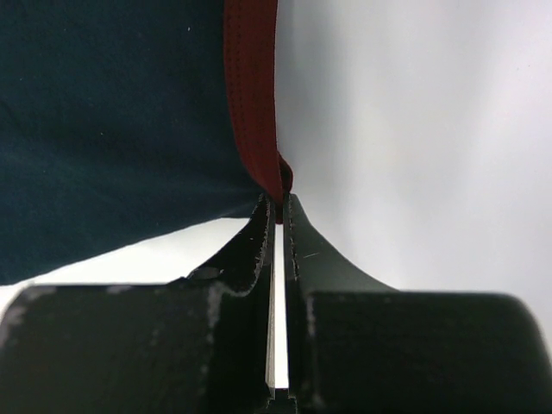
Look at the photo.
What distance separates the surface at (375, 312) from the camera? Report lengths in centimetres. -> It's 3.3 cm away.
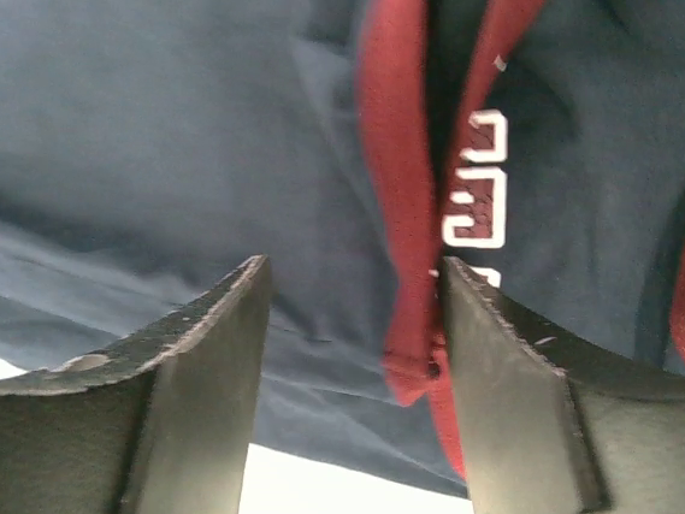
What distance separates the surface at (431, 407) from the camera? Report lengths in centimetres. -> It's 19.5 cm away.
